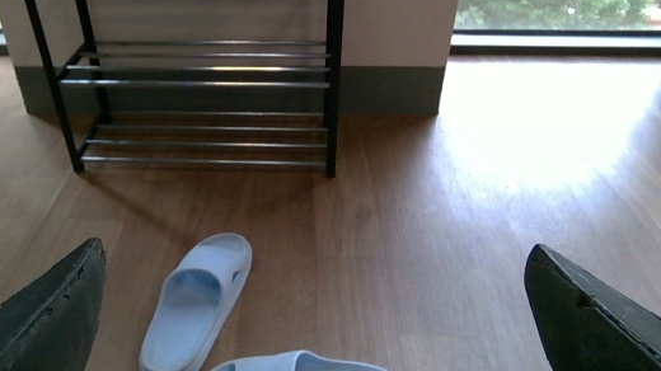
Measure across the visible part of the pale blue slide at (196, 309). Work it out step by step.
Physical size: about 10.1 cm
Opposite edges: (161, 290), (223, 323)
Size in pixels = sqrt((223 - 161)^2 + (323 - 290)^2) = 70 px
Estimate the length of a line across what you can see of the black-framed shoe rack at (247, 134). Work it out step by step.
Physical size: about 51.6 cm
Opposite edges: (26, 4), (343, 4)
Size in pixels = 343 - 26 = 317 px
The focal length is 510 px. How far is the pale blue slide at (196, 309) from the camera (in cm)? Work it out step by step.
Distance = focal length * physical size / size in pixels = 510 * 10.1 / 70 = 73.6 cm
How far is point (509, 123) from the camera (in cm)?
113.2
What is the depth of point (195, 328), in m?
0.67
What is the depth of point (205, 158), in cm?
102.8
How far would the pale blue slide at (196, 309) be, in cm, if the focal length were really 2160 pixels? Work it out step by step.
Distance = focal length * physical size / size in pixels = 2160 * 10.1 / 70 = 311.7 cm
